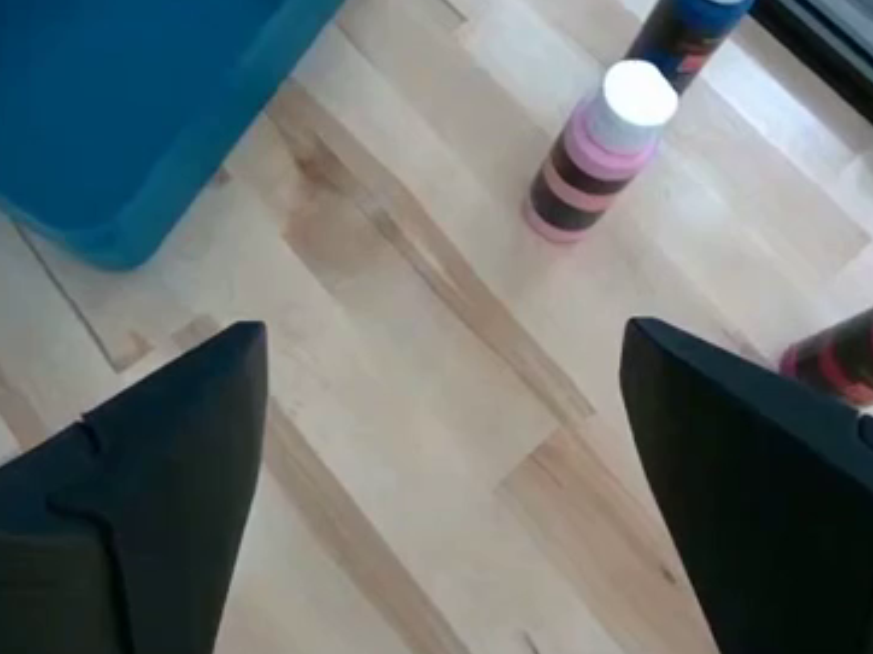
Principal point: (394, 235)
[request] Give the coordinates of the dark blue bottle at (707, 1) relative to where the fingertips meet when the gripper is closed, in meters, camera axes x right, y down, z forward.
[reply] (0.120, -0.110, 0.210)
